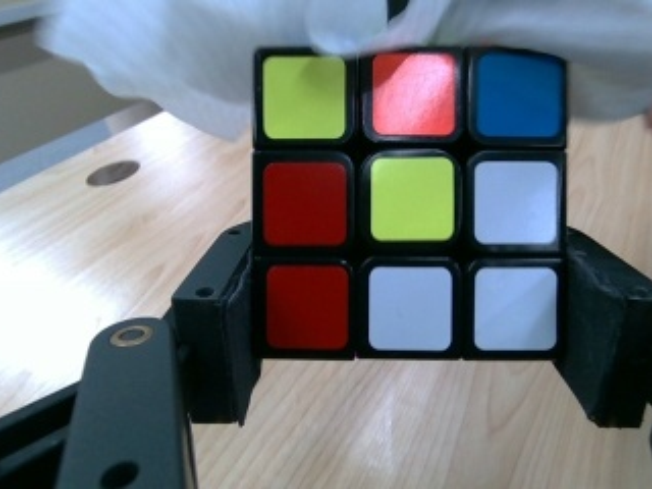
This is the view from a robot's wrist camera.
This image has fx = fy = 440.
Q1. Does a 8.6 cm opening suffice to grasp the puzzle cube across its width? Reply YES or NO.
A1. YES

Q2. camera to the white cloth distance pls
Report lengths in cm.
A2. About 7.7 cm

